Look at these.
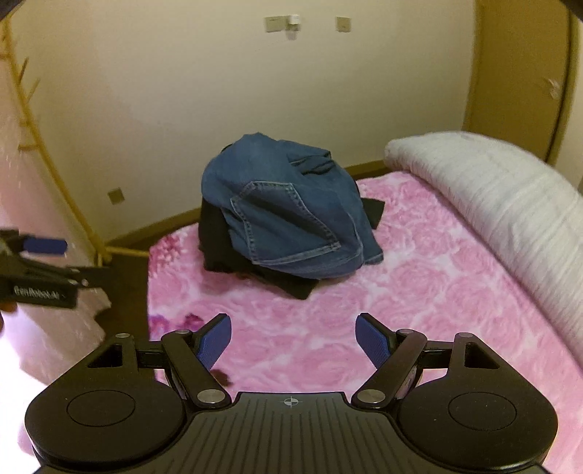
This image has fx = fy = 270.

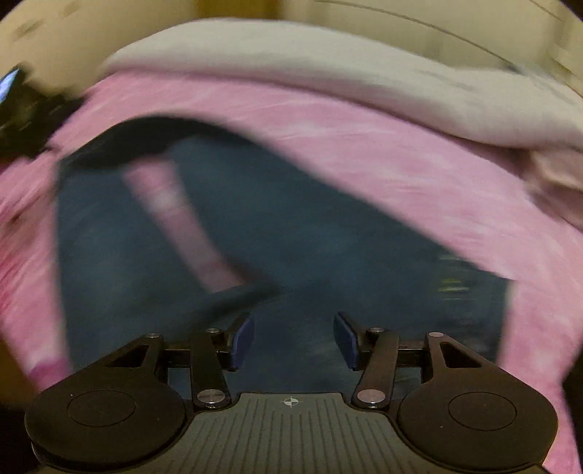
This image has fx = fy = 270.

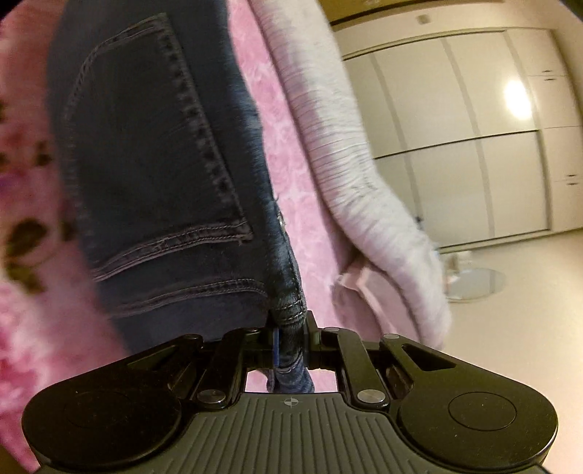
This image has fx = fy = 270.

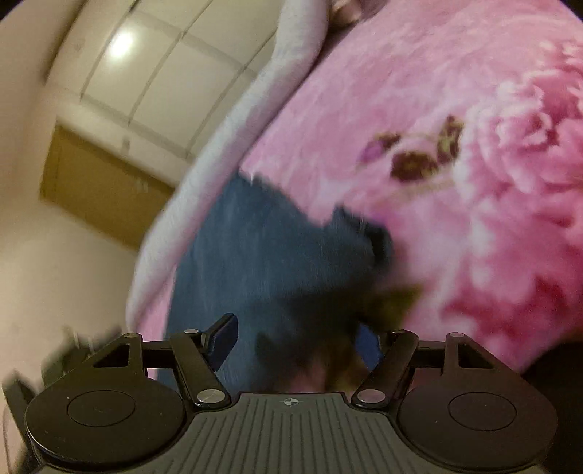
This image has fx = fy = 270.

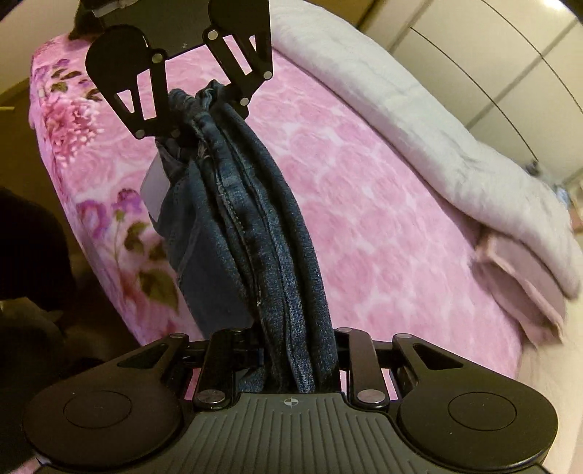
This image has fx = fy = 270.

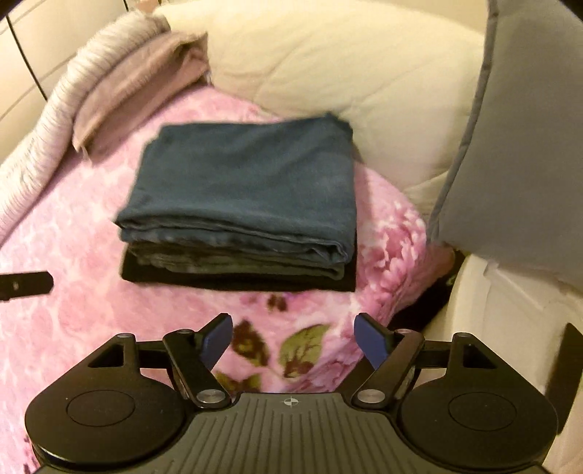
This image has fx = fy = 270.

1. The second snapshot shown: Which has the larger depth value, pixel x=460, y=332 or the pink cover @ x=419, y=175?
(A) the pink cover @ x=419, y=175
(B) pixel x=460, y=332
(A)
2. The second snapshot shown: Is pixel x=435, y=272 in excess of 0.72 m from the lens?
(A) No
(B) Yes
(A)
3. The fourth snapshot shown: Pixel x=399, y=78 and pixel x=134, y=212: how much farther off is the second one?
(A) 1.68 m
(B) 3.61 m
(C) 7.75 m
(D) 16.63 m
(A)
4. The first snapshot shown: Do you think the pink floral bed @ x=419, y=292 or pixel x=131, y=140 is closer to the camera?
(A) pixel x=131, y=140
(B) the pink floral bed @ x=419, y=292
(B)
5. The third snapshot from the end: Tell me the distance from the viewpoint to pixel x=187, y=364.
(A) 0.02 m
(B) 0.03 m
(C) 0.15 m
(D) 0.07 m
(D)
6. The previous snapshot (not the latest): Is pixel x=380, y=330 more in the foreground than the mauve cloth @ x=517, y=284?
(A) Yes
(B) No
(A)
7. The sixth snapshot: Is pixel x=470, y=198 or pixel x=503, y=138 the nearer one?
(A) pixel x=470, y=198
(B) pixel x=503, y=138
(B)
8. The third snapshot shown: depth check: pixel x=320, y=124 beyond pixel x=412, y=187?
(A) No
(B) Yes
(A)
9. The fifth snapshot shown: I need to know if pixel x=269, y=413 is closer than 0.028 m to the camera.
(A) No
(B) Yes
(A)
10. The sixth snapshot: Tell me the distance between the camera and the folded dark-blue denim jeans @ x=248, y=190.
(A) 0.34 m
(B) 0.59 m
(A)
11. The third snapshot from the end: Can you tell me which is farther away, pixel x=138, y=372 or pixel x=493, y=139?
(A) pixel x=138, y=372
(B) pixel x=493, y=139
(B)
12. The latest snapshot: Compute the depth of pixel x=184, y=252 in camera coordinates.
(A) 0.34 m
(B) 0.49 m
(A)
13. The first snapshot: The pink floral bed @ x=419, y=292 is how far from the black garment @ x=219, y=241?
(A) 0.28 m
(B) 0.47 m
(B)
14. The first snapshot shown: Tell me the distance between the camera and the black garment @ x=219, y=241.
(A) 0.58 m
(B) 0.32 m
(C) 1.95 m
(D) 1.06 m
(A)
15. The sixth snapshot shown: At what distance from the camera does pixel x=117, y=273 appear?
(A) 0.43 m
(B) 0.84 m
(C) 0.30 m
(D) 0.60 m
(A)
